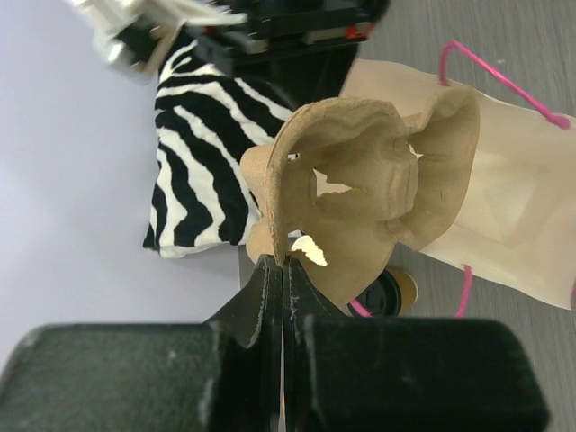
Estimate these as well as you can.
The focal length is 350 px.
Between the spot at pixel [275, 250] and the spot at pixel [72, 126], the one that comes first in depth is the spot at pixel [275, 250].
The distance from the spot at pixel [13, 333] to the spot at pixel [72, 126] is 36.5 cm.
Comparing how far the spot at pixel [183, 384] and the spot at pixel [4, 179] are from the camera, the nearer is the spot at pixel [183, 384].
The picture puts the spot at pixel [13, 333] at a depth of 55.4 cm.
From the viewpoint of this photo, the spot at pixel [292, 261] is 13.1 cm away.
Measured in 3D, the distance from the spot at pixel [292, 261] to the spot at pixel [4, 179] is 63.9 cm.
